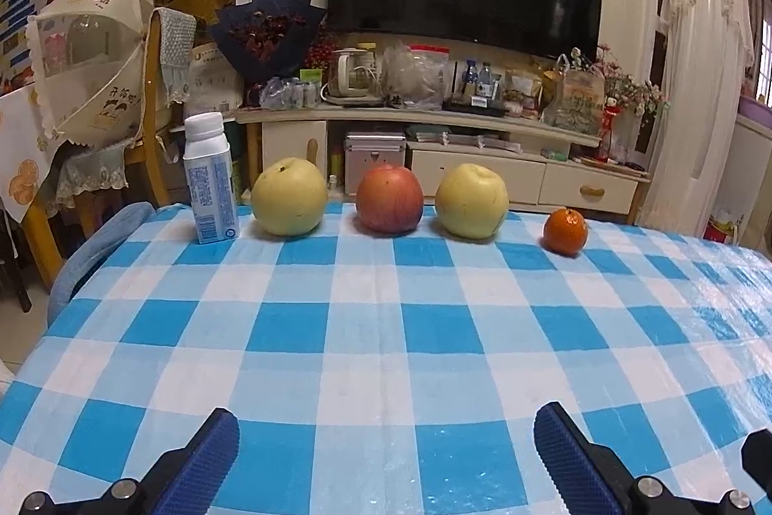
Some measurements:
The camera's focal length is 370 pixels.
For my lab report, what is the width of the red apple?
6.9 centimeters

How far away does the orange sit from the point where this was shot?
36.2 centimeters

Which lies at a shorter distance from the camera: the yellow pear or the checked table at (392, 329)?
the checked table

